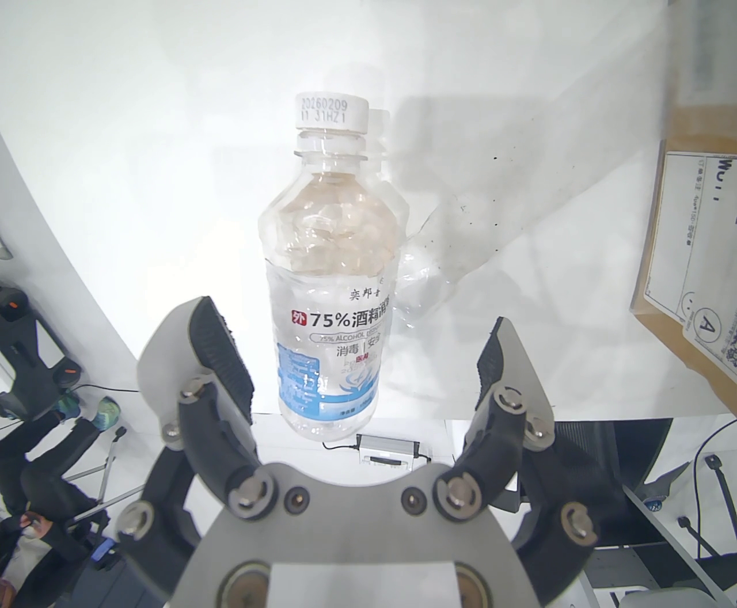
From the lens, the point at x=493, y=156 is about 0.130 m away.
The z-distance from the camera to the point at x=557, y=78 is 0.110 m.
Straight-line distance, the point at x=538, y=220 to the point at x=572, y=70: 0.066 m.
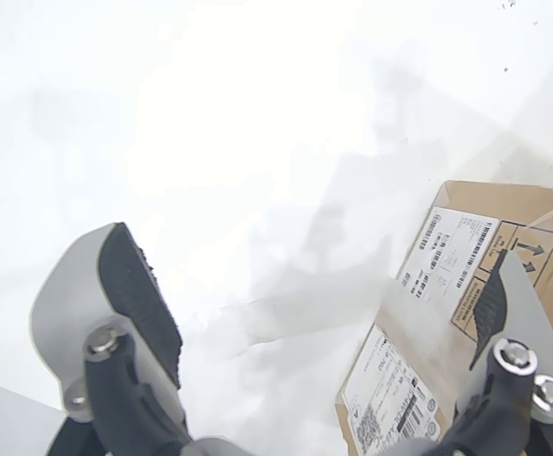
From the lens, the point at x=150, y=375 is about 0.087 m away.
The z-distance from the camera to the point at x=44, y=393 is 0.329 m.
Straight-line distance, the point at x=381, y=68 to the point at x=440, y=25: 0.061 m.
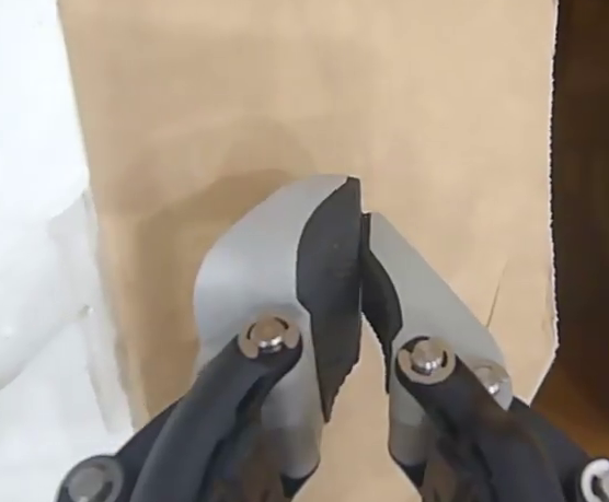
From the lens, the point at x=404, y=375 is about 0.085 m away.
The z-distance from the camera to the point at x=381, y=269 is 0.110 m.
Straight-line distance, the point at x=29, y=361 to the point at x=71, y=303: 0.038 m.
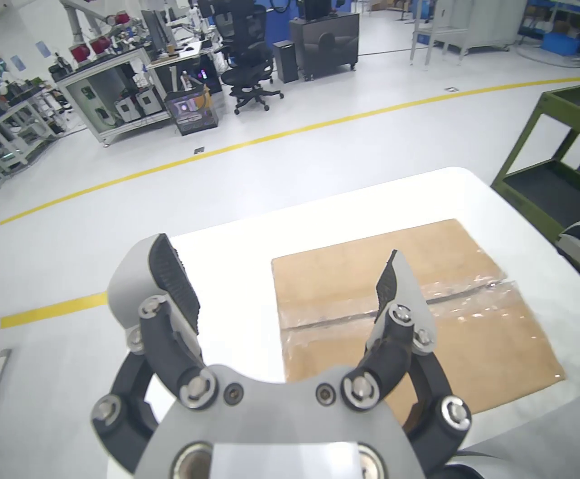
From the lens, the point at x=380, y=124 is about 2.044 m away.
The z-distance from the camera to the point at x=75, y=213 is 1.978 m.
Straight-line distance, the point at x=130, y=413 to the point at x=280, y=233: 0.544 m.
